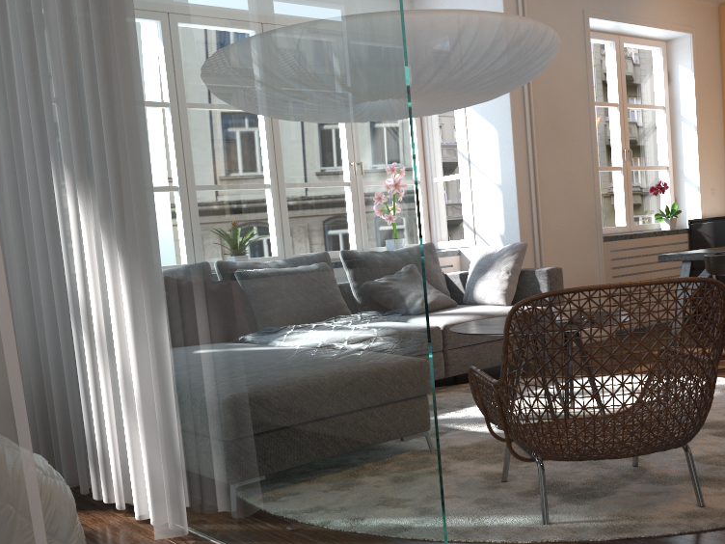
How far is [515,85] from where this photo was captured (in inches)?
140

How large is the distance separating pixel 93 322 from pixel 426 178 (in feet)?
13.9

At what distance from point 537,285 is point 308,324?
3.65 metres

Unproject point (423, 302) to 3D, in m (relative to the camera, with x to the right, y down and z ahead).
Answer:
(0.13, 0.06, 1.76)

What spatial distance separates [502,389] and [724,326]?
678 millimetres

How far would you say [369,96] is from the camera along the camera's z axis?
1842 millimetres

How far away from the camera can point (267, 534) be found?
2.37 metres

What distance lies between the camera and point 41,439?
354 centimetres

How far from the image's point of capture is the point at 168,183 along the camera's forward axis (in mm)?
2653

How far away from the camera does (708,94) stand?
25.2 feet

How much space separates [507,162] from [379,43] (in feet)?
14.8

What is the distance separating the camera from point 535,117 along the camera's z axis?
247 inches

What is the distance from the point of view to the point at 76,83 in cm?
290

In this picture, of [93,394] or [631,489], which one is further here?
[93,394]

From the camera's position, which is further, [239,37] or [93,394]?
[93,394]

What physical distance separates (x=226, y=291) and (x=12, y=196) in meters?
1.54

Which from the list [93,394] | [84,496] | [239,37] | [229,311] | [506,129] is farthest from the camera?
[506,129]

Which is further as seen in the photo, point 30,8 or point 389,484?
point 30,8

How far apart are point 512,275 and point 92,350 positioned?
320 cm

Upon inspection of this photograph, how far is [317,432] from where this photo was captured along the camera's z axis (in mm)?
2119

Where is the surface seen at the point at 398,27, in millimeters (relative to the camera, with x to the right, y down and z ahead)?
(73, -489, 1750)

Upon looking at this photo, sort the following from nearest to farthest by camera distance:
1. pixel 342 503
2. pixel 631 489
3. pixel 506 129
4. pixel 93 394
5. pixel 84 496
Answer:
pixel 342 503
pixel 631 489
pixel 93 394
pixel 84 496
pixel 506 129

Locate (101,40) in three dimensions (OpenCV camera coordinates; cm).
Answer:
(-79, -70, 267)
